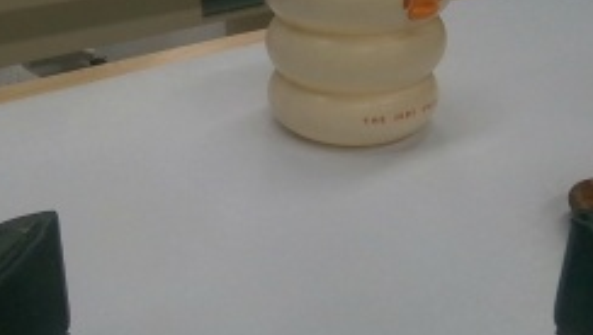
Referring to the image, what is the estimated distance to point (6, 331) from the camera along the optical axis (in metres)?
0.07

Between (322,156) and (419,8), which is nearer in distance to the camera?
(419,8)

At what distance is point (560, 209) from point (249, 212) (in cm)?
14.8

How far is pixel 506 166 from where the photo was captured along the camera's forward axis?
0.963 feet

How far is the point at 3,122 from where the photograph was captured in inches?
13.59

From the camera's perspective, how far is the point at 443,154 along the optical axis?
0.31 m

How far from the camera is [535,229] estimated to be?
0.25m

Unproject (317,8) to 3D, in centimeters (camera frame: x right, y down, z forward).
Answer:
(1.0, -7.9, 26.9)

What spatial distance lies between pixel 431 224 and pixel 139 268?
0.13 meters

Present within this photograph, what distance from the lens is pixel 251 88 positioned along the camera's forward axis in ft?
1.28

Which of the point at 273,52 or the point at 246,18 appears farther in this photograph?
the point at 246,18

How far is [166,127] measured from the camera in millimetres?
337

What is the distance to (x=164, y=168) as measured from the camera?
0.29m

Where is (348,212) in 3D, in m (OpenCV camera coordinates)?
(0.025, 0.022, 0.257)

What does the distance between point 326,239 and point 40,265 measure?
0.559 feet

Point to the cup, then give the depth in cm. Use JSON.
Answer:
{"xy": [358, 40], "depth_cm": 27.6}

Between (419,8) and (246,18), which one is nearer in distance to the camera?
(419,8)

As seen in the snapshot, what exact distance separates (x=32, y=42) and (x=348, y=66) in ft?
4.27
